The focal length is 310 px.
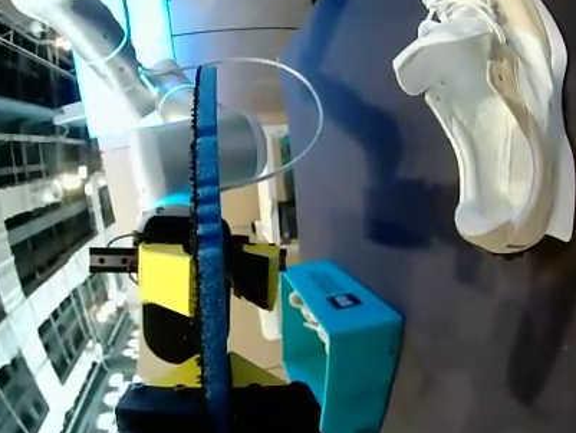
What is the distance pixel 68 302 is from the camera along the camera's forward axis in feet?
16.372

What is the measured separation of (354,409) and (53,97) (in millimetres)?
7475

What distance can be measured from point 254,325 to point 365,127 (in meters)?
2.337

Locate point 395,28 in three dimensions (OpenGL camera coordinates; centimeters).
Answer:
(17.7, 27.8, -37.4)

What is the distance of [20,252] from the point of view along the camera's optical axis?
3890 mm

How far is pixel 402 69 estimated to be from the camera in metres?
0.175

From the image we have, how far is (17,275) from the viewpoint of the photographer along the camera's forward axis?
3.685 metres

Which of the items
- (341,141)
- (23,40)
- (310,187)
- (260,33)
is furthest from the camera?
(23,40)

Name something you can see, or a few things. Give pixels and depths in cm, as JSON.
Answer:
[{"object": "insole", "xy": [206, 318], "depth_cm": 7.2}]

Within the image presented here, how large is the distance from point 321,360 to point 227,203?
175.0cm

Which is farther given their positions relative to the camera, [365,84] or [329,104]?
[329,104]

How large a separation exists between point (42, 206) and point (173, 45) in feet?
16.198

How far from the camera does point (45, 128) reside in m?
4.806

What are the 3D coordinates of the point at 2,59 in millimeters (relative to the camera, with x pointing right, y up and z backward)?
(-4999, 3175, -3167)

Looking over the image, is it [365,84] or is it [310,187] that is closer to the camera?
[365,84]

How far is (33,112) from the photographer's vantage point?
4.078 meters

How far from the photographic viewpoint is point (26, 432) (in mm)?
2656

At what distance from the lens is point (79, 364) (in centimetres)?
468.2
